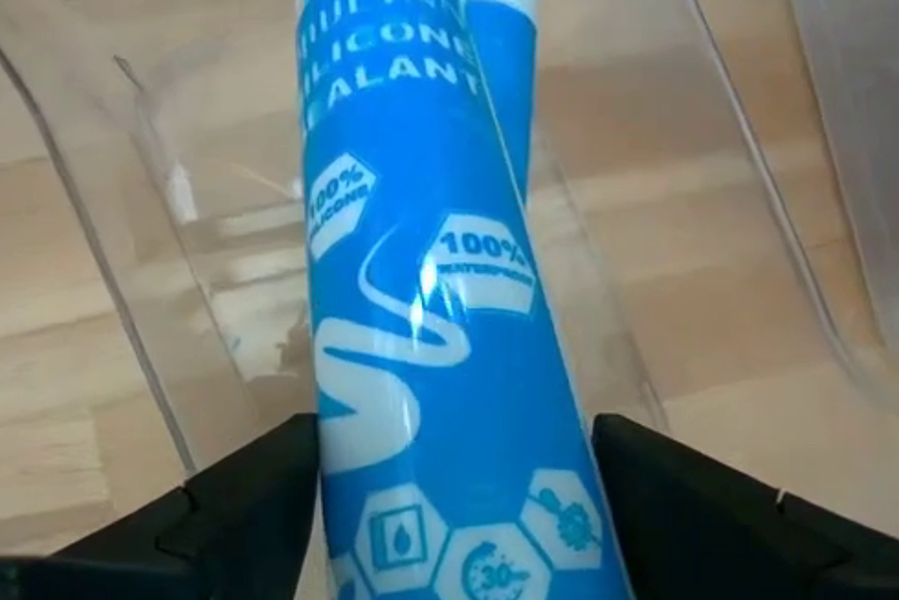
Along its own axes, the gripper should go toward the blue silicone tube at pixel (422, 314) by 4 millimeters left and 26 millimeters up.
